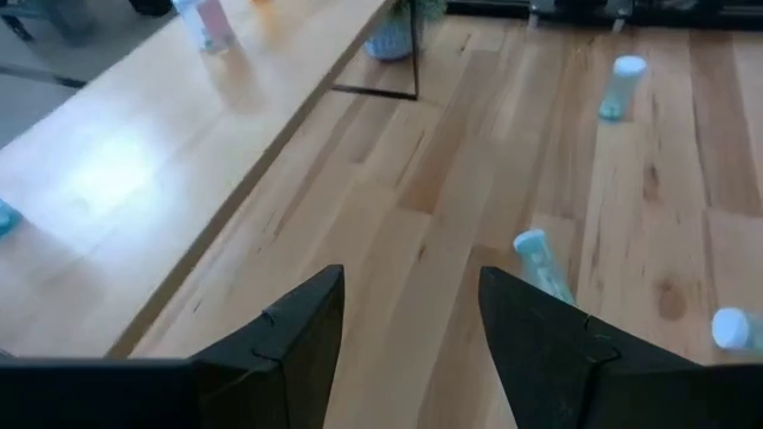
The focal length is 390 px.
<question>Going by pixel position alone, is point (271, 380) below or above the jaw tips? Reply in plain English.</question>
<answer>In the photo, point (271, 380) is below the jaw tips.</answer>
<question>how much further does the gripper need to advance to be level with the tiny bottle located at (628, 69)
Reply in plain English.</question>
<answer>The tiny bottle located at (628, 69) is 29.5 cm ahead.</answer>
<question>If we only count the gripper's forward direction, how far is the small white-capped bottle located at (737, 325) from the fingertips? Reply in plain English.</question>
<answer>Close to 11.7 cm.</answer>
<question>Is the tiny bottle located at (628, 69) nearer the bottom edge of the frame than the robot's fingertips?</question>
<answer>No.</answer>
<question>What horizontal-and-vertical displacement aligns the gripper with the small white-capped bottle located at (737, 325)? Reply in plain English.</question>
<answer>About 22.2 cm to the right and 9.8 cm down.</answer>
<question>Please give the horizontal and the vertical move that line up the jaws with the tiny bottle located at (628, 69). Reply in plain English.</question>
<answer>22.2 cm to the right and 6.4 cm up in the gripper's frame.</answer>
